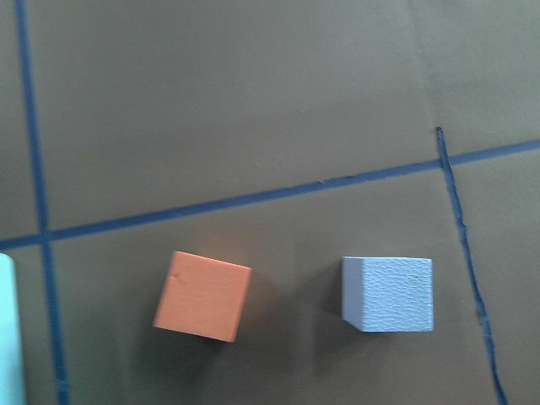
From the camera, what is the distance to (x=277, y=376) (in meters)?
0.363

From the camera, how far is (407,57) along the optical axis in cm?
41.8

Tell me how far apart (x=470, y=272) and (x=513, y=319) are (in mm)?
63

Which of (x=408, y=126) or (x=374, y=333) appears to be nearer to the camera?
(x=374, y=333)

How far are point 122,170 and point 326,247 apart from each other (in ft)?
0.688

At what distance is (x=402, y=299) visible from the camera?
12.65 inches

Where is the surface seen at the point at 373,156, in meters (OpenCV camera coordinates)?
(0.105, -0.049, 0.401)

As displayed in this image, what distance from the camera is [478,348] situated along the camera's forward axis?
0.384 metres

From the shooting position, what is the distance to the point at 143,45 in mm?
394

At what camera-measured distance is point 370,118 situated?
406 millimetres

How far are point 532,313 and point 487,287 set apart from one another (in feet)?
0.177

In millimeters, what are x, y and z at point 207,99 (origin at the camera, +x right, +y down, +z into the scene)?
(-62, -105, 393)

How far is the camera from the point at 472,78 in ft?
1.386

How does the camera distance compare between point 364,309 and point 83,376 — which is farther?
point 83,376

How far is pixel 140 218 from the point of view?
37.2 cm

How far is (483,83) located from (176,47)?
32.6 cm

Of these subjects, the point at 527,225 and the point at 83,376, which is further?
the point at 527,225

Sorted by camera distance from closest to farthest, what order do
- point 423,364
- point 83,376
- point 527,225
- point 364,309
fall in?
1. point 364,309
2. point 83,376
3. point 423,364
4. point 527,225

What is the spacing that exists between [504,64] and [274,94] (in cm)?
25.8

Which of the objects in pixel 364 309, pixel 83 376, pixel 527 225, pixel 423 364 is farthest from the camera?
pixel 527 225

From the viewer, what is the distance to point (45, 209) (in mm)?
365

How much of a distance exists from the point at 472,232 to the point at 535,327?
0.371ft

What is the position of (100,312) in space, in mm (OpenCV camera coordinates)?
(-155, 98, 358)
